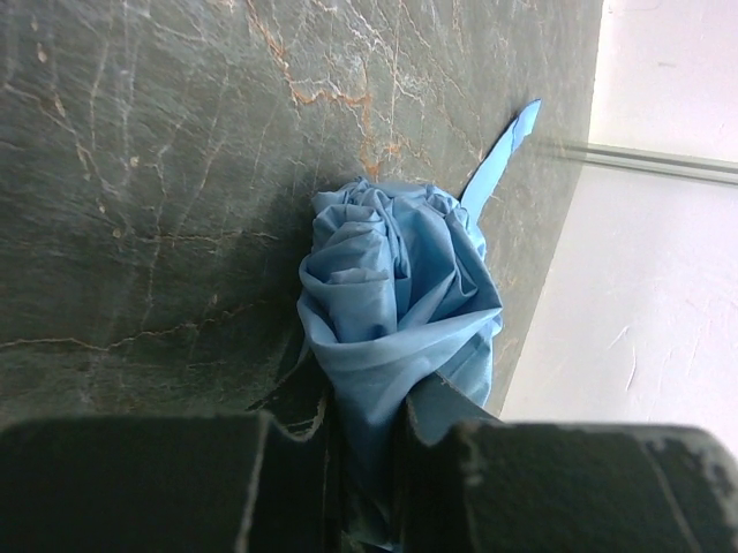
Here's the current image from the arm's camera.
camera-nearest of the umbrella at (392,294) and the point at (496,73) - the umbrella at (392,294)
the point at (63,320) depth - 3.4 in
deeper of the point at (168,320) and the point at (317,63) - the point at (317,63)
